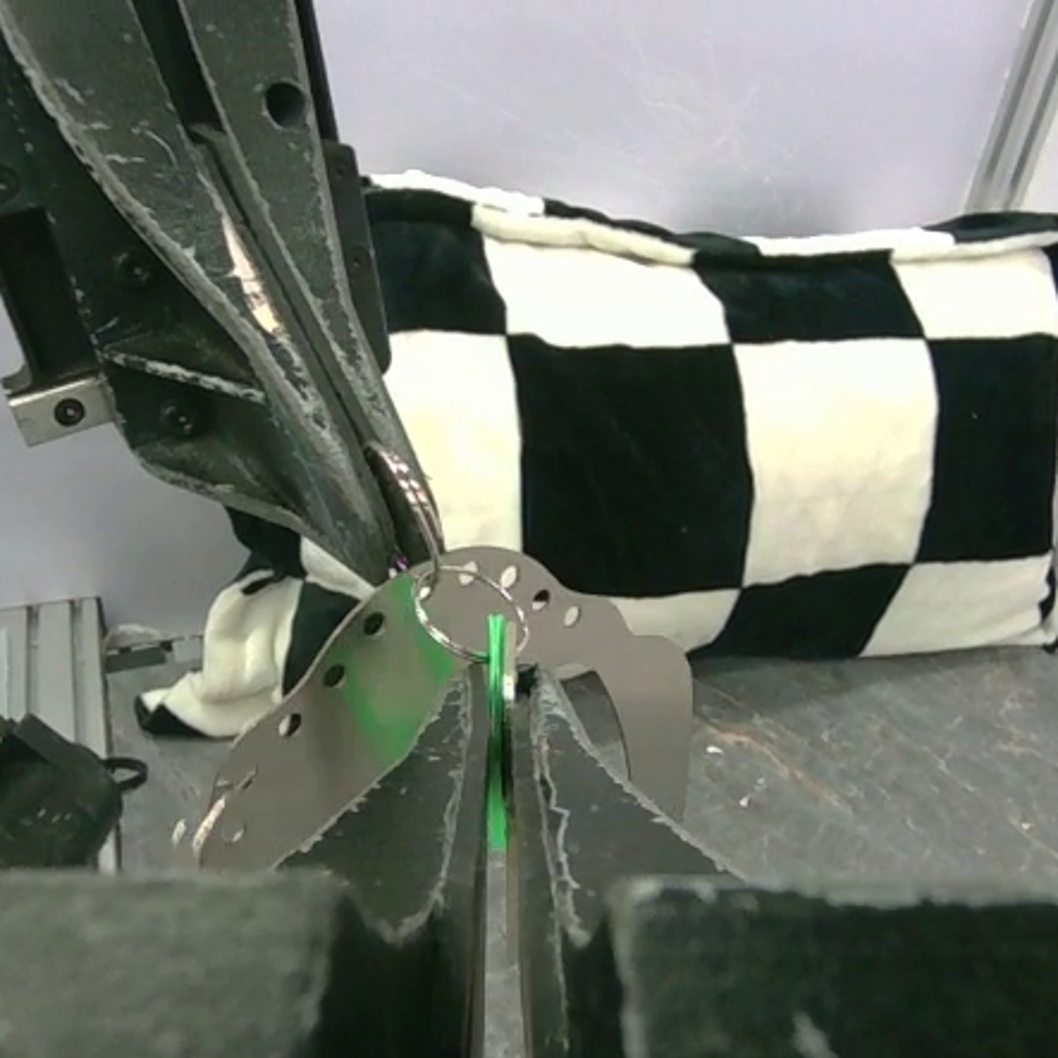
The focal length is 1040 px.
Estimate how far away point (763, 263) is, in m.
0.666
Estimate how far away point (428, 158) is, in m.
0.673
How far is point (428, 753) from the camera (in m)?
0.109
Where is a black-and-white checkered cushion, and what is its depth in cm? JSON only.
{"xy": [727, 416], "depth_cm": 62.9}
